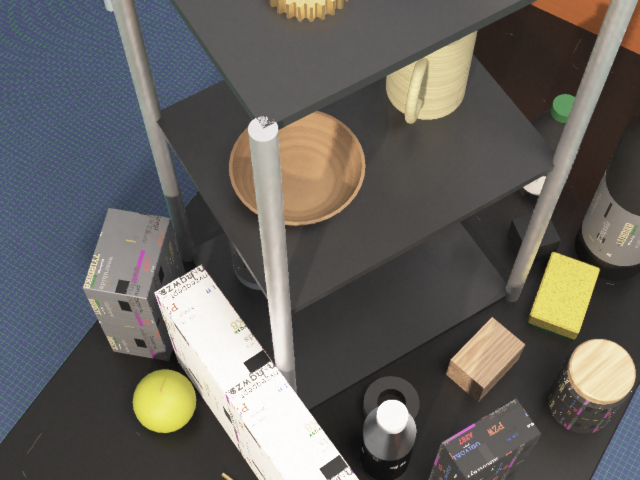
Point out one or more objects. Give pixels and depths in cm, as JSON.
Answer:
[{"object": "box", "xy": [133, 281], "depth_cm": 104.4}, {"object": "jar", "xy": [591, 386], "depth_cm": 105.9}]

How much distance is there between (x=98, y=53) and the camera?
2.231m

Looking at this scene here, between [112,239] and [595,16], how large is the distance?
0.721 metres

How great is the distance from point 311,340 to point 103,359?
0.784ft

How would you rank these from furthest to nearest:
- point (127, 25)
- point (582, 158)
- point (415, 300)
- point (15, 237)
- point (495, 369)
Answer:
point (15, 237) > point (582, 158) > point (415, 300) > point (495, 369) > point (127, 25)

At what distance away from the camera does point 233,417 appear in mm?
1017

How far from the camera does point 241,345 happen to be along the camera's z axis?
0.993 meters

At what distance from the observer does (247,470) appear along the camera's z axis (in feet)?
3.713

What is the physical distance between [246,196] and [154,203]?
1164 millimetres

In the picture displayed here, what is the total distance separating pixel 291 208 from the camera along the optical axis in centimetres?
93.6

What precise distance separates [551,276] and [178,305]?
451 mm

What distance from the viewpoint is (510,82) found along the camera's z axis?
53.90 inches

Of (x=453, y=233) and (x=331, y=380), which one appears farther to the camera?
(x=453, y=233)

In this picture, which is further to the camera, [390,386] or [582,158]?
[582,158]

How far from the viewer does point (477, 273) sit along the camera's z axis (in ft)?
4.035

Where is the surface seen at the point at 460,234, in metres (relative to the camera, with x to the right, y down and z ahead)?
(0.169, -0.007, 1.254)

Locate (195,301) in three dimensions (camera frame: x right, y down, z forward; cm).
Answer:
(-12.1, 6.0, 101.4)

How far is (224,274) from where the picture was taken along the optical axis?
4.037ft
